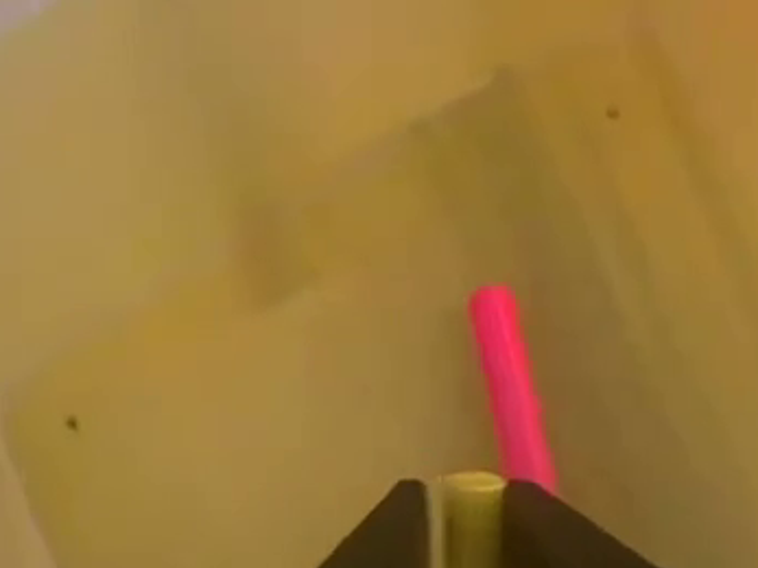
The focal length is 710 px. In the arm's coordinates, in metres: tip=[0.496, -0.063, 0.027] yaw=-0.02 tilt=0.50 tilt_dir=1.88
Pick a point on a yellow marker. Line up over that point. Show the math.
Yellow marker: at (468, 518)
Spot straight below the gripper: (468, 510)
Offset right in the image ~ 0.000 m
Offset up in the image ~ -0.001 m
Image right, in the arm's axes = (cos(yaw), sin(yaw)) = (cos(-0.02), sin(-0.02)) = (1.000, -0.020)
Image up, in the arm's axes = (-sin(yaw), cos(yaw)) = (0.020, 1.000)
Move = offset right * image right + offset up * image up = 0.000 * (1.000, -0.020) + (-0.001) * (0.020, 1.000) = (0.000, -0.001) m
New position = tip + move = (0.496, -0.063) + (0.000, -0.001) = (0.496, -0.064) m
Distance to move = sqrt(0.000**2 + (-0.001)**2) = 0.001 m
Lined up before the move (within 0.02 m)? 0.001 < 0.02, so yes
